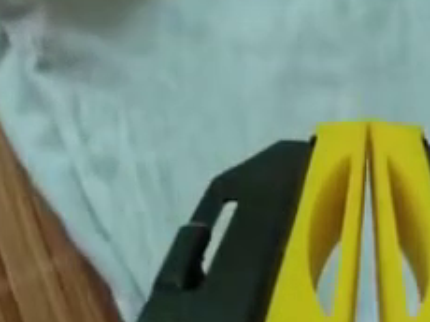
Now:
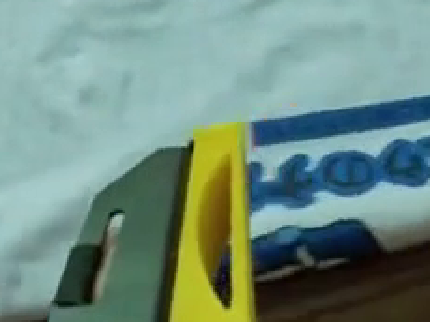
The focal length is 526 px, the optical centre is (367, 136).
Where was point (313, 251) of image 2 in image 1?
out of view
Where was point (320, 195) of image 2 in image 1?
out of view
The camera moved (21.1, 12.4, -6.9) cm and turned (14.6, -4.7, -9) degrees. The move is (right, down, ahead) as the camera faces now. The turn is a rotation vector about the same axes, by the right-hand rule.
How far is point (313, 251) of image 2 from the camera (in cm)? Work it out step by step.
Match in image 1: out of view, so can't triangulate
Depth ≈ 28.4 cm
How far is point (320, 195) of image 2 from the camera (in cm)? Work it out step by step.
Match in image 1: out of view, so can't triangulate
Depth ≈ 30.9 cm
